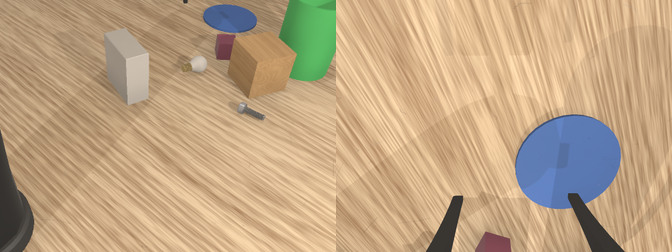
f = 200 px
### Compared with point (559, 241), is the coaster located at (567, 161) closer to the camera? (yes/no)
yes

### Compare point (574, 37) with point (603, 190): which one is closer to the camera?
I'd say point (574, 37).

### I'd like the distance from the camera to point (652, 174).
The depth is 0.202 m.

